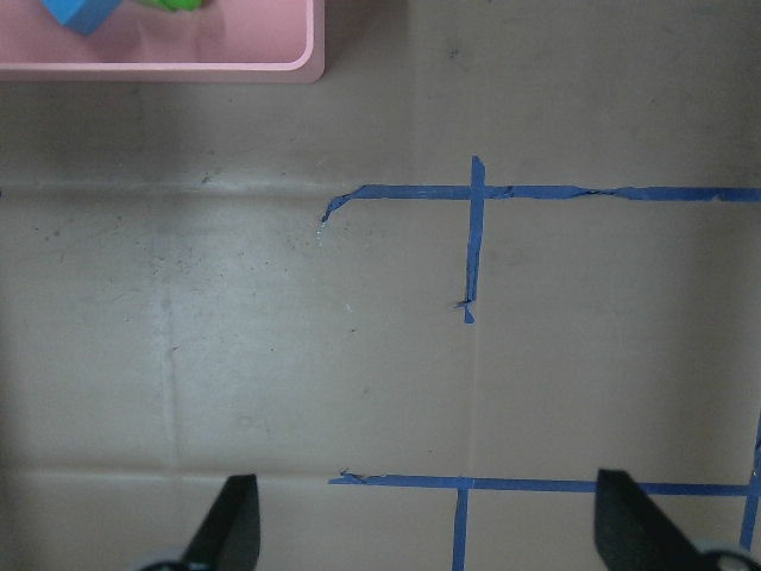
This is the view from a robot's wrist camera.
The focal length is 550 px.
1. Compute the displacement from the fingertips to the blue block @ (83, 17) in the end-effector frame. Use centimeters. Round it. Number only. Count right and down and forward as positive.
-22, -22, +25
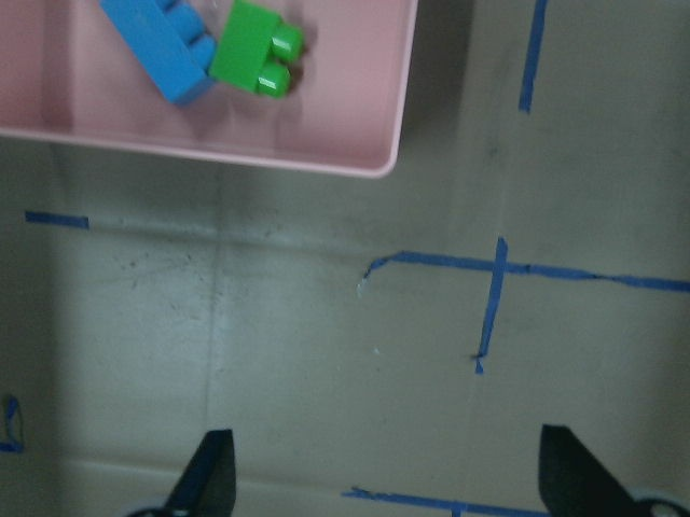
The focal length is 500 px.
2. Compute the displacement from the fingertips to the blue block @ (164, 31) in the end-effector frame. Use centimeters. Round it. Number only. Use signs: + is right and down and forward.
-16, -21, +26
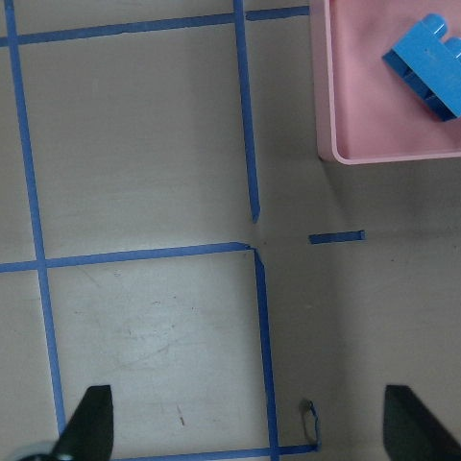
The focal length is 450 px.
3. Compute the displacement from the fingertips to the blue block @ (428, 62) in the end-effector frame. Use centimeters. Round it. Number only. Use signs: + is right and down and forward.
+19, -19, +29
